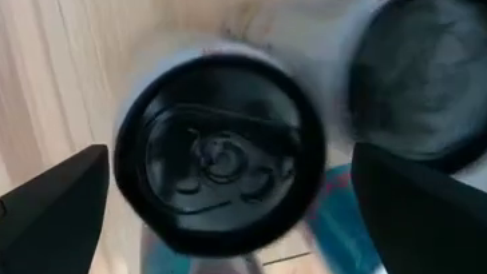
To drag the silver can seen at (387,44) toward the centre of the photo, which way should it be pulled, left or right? left
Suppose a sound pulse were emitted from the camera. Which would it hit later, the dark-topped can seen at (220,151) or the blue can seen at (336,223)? the blue can
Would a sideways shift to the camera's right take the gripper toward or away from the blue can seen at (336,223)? toward
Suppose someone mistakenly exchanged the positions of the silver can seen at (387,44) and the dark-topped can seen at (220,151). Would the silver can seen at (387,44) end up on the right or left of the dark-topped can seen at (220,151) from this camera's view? left
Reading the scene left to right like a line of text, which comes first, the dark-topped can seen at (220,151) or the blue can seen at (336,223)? the dark-topped can
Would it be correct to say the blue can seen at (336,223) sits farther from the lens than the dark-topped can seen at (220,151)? yes
